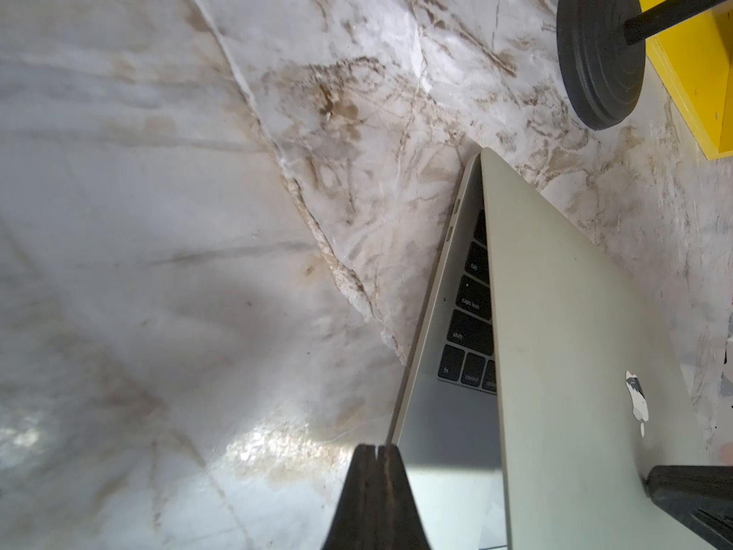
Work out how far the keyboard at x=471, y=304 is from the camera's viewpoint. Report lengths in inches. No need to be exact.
7 inches
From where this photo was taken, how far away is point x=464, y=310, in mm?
171 millimetres
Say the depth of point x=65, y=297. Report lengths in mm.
95 millimetres
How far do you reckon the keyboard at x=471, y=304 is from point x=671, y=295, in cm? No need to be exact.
36 centimetres
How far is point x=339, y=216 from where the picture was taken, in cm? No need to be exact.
14 centimetres
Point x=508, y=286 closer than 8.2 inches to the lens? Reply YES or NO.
YES
